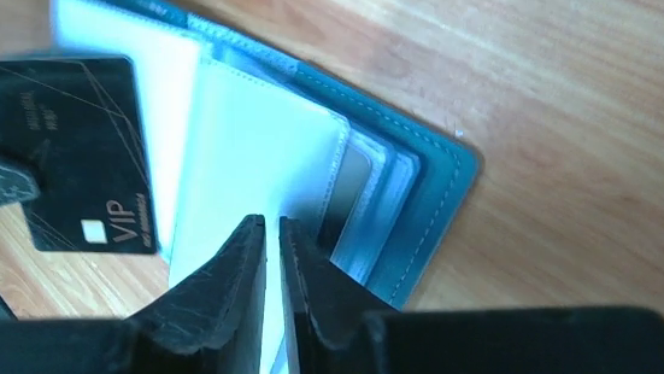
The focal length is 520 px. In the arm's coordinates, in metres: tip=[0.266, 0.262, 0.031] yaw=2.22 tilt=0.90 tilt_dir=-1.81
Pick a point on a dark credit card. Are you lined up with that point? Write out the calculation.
Dark credit card: at (62, 105)
Where the gripper would land, going straight down: (277, 221)
Gap right in the image ≈ -0.082 m
Gap up in the image ≈ 0.032 m
Image right, in the arm's axes = (cos(yaw), sin(yaw)) = (cos(2.22), sin(2.22)) = (-0.605, 0.797)
Image up, in the arm's axes = (-sin(yaw), cos(yaw)) = (-0.797, -0.605)
Move = gap right × image right + gap up × image up = -0.082 × (-0.605, 0.797) + 0.032 × (-0.797, -0.605) = (0.024, -0.085) m
Target = tip + move = (0.266, 0.262) + (0.024, -0.085) = (0.290, 0.177) m
Length of the move = √(0.024² + (-0.085)²) = 0.088 m
Lined up (within 0.02 m)? 0.088 ≥ 0.02, so no
